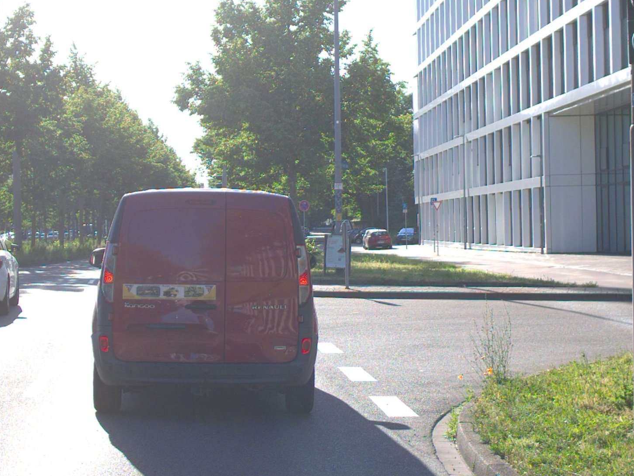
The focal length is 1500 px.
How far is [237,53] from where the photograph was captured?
54883 millimetres

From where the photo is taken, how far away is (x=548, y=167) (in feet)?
239

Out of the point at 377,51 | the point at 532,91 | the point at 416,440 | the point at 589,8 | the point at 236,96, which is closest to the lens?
the point at 416,440

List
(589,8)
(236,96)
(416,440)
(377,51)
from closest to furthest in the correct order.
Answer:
(416,440) → (236,96) → (377,51) → (589,8)

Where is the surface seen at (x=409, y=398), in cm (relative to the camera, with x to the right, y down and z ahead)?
(82, 140, 1325)

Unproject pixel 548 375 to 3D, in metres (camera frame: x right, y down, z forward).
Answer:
(2.20, 1.29, 14.34)

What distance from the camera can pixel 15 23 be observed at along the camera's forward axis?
5404 centimetres

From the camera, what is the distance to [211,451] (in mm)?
10010

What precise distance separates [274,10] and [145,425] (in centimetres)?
4345

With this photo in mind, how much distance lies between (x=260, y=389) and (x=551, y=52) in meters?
63.9

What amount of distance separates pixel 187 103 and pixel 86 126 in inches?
389

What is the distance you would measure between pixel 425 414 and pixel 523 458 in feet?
10.8

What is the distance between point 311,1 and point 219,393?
44432 mm

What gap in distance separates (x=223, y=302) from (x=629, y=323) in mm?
12374

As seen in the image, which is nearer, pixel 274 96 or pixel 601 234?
pixel 274 96

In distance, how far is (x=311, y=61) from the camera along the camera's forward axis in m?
52.1

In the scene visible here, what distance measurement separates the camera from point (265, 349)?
36.1ft

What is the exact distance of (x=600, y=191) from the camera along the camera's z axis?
69931 millimetres

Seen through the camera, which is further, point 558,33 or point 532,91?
point 532,91

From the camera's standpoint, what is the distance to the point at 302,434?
35.5 feet

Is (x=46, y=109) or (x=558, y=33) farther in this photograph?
(x=558, y=33)

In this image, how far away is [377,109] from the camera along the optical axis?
5468 cm

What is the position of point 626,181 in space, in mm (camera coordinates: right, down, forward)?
(14357, -2607, 69981)
